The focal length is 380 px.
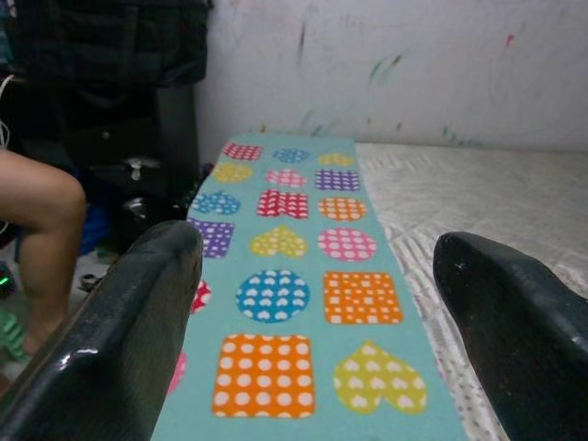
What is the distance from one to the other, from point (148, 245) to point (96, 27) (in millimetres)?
1033

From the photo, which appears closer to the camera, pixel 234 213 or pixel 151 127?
pixel 234 213

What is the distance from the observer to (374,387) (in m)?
0.493

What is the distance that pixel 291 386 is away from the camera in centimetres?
48.5

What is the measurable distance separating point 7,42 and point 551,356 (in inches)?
52.01

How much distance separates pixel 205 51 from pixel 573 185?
1178mm

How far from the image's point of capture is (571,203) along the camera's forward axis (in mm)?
1029

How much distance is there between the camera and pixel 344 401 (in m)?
0.471

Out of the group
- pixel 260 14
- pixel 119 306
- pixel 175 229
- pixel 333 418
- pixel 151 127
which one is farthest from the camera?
pixel 260 14

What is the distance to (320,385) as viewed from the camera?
490 millimetres

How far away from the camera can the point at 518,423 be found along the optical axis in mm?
68

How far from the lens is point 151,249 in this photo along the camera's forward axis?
0.258 ft

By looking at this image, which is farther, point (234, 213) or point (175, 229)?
point (234, 213)

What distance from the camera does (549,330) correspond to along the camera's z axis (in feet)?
0.198

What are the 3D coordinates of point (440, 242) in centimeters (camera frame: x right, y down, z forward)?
(3.7, 0.6, 9.9)

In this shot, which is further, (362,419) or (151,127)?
(151,127)

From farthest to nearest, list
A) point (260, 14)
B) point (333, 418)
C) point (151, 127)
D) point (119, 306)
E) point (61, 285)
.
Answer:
point (260, 14)
point (151, 127)
point (61, 285)
point (333, 418)
point (119, 306)

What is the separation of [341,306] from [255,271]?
0.173m

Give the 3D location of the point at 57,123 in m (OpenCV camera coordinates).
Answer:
(-0.671, -0.265, 1.018)

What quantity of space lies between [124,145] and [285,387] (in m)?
0.852

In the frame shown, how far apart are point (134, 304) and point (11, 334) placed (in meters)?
1.116

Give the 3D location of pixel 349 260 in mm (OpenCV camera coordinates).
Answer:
(96, 80, 739)

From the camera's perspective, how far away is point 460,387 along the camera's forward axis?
503 mm
